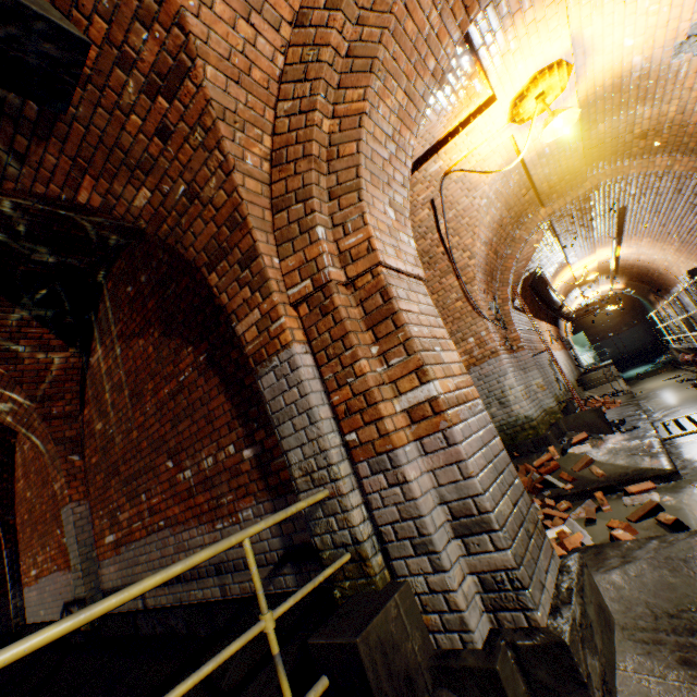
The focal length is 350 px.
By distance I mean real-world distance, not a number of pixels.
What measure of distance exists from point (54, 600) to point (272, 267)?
25.3ft

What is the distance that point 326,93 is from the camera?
235cm

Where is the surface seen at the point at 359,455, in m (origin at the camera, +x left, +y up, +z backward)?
(-0.07, -0.66, -2.13)

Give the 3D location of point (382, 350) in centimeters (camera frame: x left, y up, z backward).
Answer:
(-22, -1, -222)

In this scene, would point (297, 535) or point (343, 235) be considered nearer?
point (343, 235)

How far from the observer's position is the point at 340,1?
7.23ft

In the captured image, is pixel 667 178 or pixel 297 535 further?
pixel 667 178

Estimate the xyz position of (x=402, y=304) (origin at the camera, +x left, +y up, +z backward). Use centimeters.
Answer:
(-34, 28, -222)

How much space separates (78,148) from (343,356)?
2523 millimetres

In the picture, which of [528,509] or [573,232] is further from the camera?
[573,232]

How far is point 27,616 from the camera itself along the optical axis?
7195 millimetres

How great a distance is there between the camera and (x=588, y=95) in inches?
185

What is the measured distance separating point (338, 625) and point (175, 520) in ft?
8.61

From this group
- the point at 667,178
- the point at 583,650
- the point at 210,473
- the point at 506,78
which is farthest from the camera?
the point at 667,178

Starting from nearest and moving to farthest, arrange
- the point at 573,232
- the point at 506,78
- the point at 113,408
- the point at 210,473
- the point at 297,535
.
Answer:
the point at 297,535
the point at 210,473
the point at 506,78
the point at 113,408
the point at 573,232

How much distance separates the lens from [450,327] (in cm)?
706

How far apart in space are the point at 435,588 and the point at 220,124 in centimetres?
304

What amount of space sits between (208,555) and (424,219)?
5.71 meters

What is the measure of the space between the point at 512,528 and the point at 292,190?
2518mm

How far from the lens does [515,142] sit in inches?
193

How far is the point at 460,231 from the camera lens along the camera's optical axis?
612cm

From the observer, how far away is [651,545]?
2793mm

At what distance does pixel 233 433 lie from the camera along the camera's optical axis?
10.0 feet
